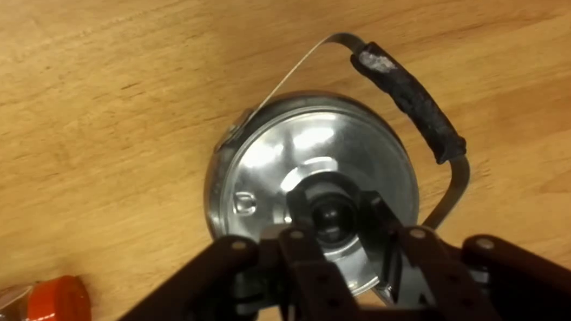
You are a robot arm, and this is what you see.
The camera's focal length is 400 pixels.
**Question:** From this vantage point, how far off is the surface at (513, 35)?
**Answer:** 27.4 cm

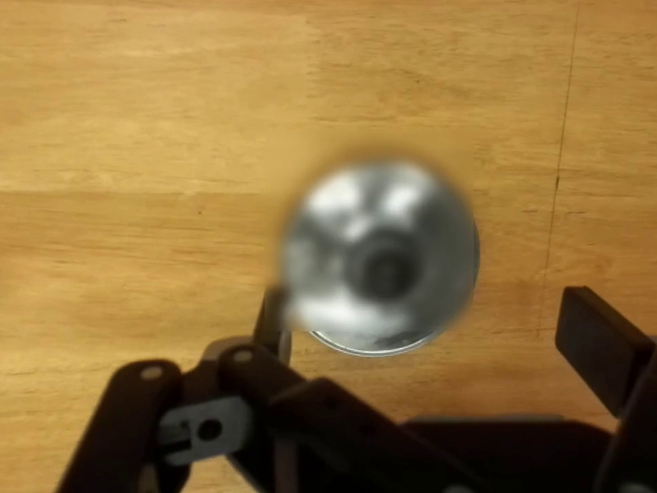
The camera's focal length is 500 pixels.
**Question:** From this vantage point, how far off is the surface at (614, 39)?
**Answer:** 22.9 cm

